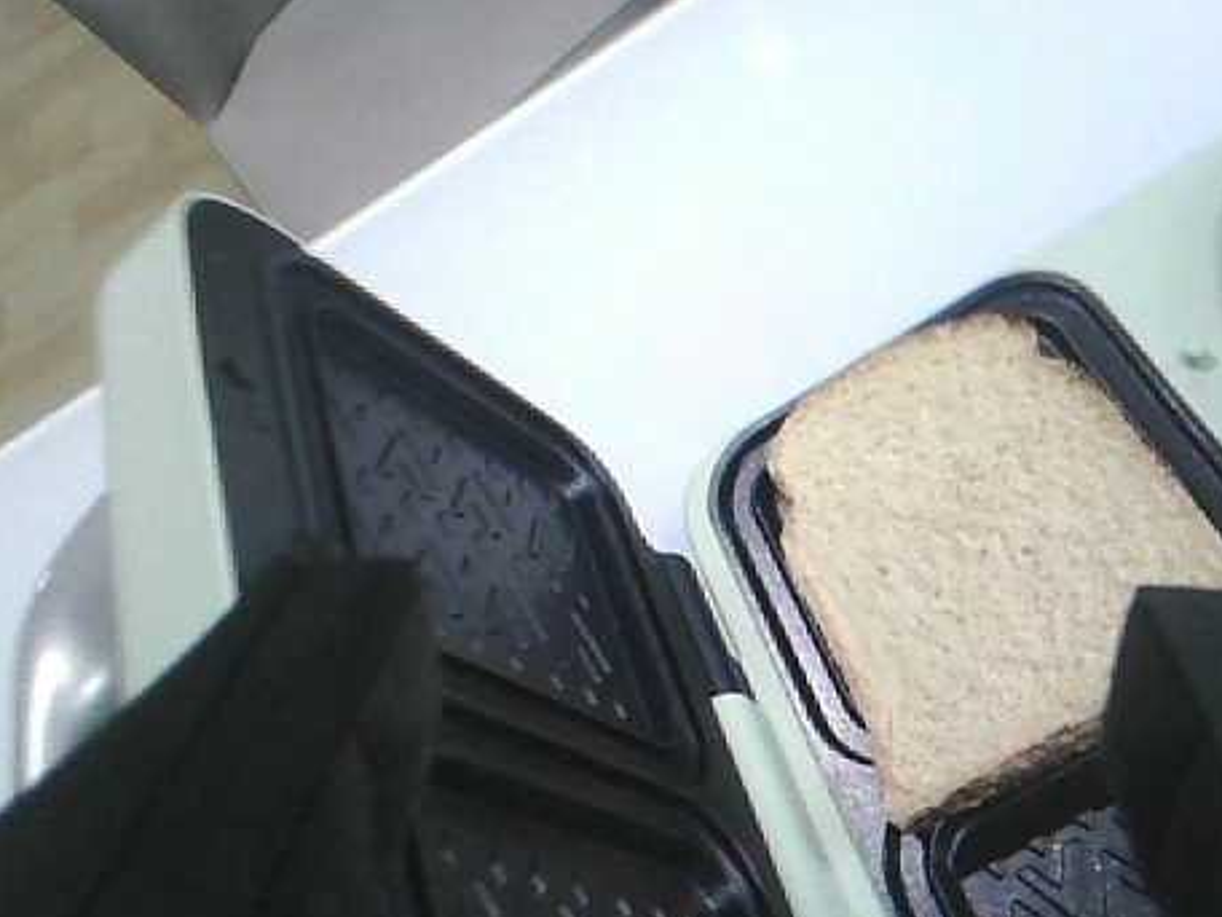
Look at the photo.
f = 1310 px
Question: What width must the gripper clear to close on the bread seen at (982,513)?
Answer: Around 10.2 centimetres.

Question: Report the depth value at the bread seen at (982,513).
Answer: Around 36.4 centimetres.

